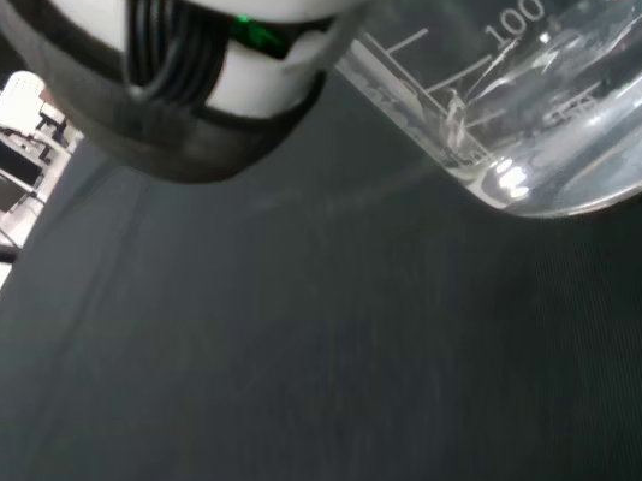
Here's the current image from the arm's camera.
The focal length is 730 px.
> The spot at pixel (361, 457) or the spot at pixel (231, 384), which one's closer?
spot at pixel (361, 457)
> Estimate how far the spot at pixel (247, 366) lies from the spot at pixel (361, 457) in the physical scene. Give it in centimeters. Number only.
7.1
> the depth at the spot at pixel (528, 450) (centimeters)? Number only.
13.5
